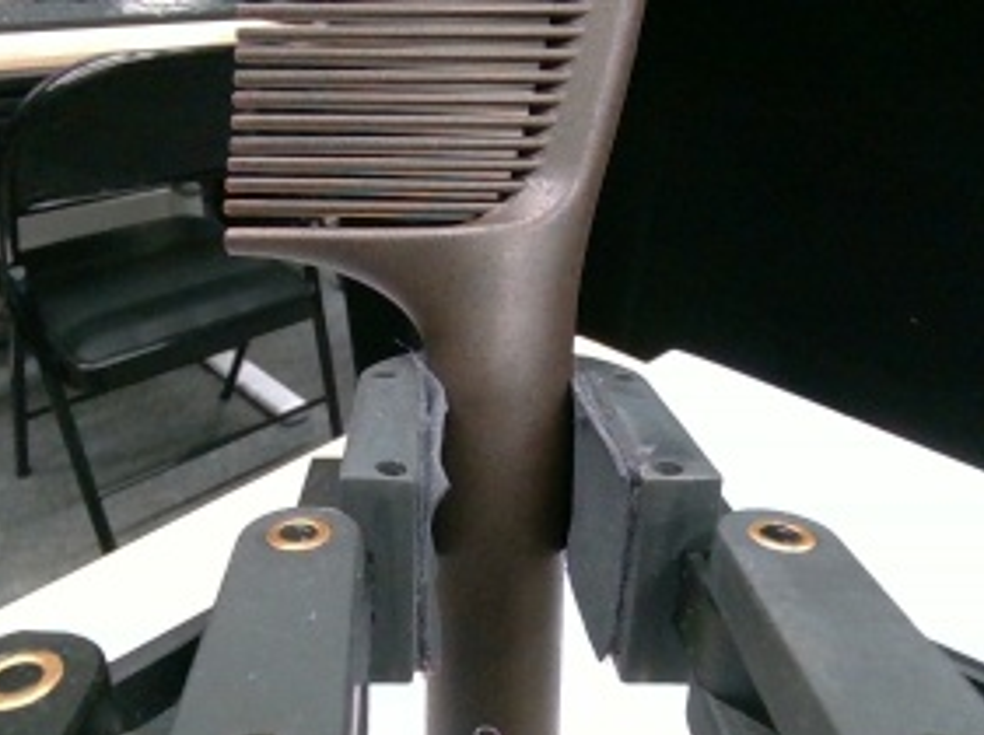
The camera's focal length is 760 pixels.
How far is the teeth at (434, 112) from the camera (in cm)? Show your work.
Physical size ≈ 4.0 cm
Endpoints: (236, 112), (555, 112)
Size in the image = 555 - 236 = 319 px
Distance = focal length × physical size / size in the image = 760 × 4.0 / 319 = 9.5 cm
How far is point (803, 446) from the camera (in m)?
0.463
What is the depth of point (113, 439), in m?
1.533
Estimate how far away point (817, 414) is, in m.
0.494
